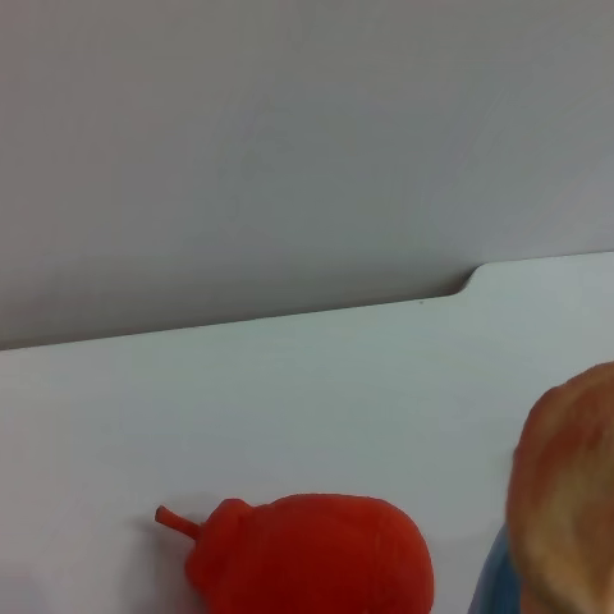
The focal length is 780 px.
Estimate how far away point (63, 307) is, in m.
0.367
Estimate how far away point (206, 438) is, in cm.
34.3
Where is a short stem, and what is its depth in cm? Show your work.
Location: (177, 521)
Edges: (156, 511), (198, 535)
Apparent span = sqrt((198 - 156)^2 + (535 - 511)^2) = 48 px
True span: about 1.8 cm
Distance from the camera = focal length * true span / apparent span = 780 * 1.8 / 48 = 29.2 cm
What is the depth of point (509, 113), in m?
0.401
